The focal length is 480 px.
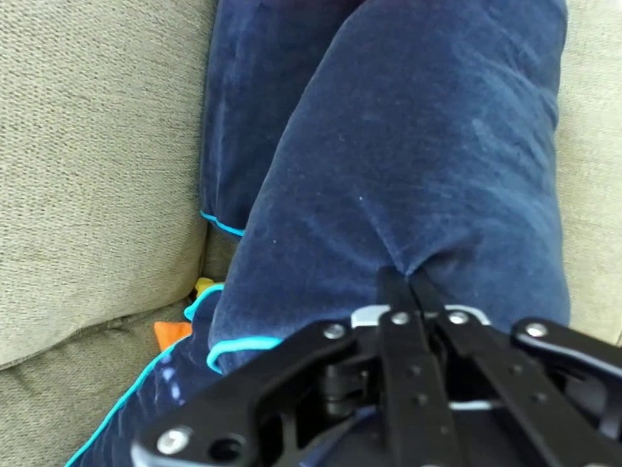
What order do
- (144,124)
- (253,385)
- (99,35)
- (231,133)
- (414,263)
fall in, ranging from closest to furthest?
(253,385) → (414,263) → (99,35) → (144,124) → (231,133)

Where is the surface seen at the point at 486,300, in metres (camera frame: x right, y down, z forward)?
(0.056, 0.021, 0.151)

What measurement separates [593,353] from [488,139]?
91mm

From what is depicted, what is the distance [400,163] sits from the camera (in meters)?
0.168

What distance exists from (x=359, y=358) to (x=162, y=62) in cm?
34.1

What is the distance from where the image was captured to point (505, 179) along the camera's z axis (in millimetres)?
171

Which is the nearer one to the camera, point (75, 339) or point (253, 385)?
point (253, 385)

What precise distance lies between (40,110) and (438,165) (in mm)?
273

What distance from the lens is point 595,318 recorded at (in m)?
0.571

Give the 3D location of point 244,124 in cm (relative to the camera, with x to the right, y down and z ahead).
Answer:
(-5.9, -9.7, 42.5)

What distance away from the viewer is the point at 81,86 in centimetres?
33.3

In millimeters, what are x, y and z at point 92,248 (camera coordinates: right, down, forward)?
(-179, 12, 393)

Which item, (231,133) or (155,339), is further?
(155,339)

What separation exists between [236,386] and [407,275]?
2.81 inches

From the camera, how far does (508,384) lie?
0.302 ft

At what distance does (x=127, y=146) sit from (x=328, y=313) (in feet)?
0.955

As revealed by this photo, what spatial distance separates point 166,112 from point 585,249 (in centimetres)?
47.4

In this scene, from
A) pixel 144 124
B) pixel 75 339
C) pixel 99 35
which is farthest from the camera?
pixel 75 339

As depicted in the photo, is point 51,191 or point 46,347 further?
point 46,347

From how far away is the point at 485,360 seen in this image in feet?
0.330

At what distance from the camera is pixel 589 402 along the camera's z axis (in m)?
0.107

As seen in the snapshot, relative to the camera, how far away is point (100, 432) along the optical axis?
0.354 m

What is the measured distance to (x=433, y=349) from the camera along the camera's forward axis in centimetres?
12.4
